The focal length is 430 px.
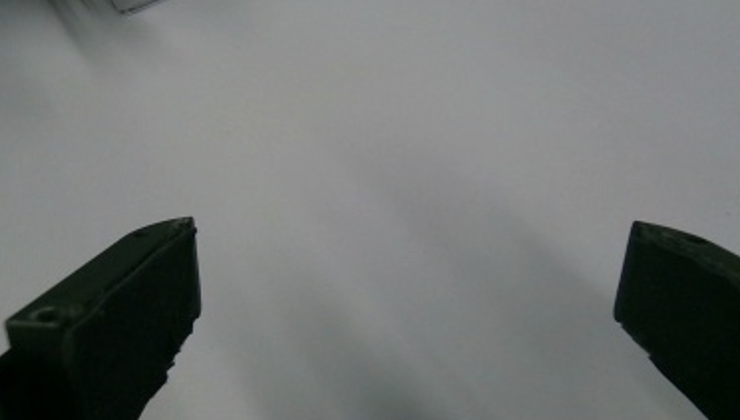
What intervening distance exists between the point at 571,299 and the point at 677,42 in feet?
0.580

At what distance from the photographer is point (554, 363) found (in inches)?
5.76

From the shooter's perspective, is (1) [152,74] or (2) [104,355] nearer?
(2) [104,355]

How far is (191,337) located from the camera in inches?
6.34

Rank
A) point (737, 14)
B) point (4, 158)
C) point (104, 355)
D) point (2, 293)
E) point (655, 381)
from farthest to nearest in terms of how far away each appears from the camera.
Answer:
1. point (737, 14)
2. point (4, 158)
3. point (2, 293)
4. point (655, 381)
5. point (104, 355)

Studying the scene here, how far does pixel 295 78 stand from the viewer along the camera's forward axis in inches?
9.57

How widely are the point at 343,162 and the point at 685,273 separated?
15.0 centimetres

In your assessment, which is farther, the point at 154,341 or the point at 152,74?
the point at 152,74

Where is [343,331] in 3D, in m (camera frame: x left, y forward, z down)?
(0.010, 0.158, 0.044)

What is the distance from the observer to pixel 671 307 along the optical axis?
78 millimetres

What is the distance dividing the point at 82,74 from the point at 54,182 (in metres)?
0.089

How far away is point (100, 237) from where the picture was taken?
190 millimetres

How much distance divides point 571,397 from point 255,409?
4.07 inches

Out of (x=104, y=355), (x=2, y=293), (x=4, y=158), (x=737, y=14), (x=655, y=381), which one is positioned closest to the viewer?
(x=104, y=355)

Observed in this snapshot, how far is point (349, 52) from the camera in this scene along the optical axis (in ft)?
0.830

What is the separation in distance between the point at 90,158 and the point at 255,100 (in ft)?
0.294

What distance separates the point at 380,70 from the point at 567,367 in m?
0.173

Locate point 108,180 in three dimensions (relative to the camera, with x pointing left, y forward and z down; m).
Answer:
(0.129, 0.210, -0.015)

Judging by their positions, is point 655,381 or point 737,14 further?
point 737,14

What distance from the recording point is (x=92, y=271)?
0.222ft

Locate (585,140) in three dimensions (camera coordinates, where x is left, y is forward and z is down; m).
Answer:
(-0.100, 0.201, -0.033)

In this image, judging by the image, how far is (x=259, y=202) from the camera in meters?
0.195

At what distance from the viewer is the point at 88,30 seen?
29.1cm
